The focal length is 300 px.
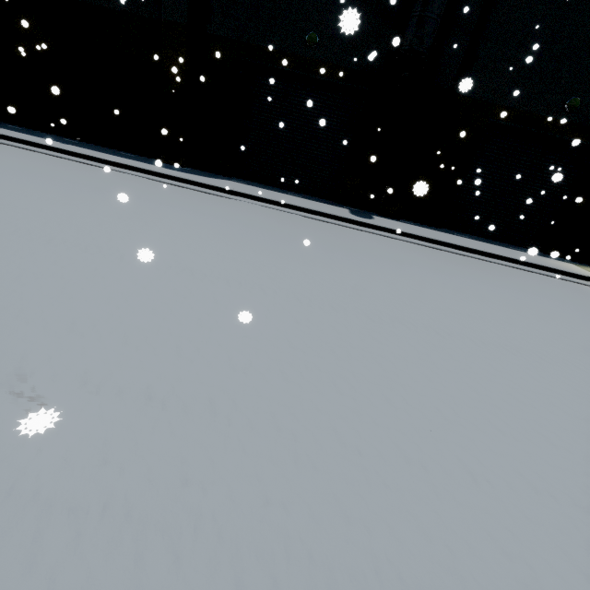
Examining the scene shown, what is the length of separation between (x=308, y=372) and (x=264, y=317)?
4.07ft

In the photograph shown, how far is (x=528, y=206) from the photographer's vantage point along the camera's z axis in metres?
13.2

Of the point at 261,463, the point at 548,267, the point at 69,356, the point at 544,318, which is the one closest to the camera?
the point at 261,463

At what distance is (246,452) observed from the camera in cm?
257

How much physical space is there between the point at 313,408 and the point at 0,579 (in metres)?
2.41

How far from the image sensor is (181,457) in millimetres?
2416

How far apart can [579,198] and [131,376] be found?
41.6 feet

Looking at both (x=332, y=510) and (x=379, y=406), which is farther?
(x=379, y=406)

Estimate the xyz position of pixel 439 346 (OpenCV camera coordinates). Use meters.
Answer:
(2.38, 0.84, 4.87)

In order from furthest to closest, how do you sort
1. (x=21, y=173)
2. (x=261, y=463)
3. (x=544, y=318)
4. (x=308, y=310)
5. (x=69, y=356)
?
(x=21, y=173) > (x=544, y=318) > (x=308, y=310) > (x=69, y=356) > (x=261, y=463)

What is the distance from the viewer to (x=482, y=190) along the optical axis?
1307cm

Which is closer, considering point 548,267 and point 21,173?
point 21,173

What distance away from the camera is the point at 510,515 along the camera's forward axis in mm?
2582

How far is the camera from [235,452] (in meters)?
2.55

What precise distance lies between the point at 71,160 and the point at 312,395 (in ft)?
42.3

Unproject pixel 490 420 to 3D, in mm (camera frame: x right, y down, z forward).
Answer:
(2371, 1523, 3570)

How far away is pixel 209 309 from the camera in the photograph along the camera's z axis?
172 inches

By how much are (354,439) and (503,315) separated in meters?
5.63

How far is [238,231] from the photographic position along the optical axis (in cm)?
782

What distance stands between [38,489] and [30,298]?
265 centimetres

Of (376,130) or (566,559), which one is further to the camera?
(376,130)

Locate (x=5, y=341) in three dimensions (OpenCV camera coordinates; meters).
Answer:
(-3.00, 0.48, 3.07)

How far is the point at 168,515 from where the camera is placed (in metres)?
2.05
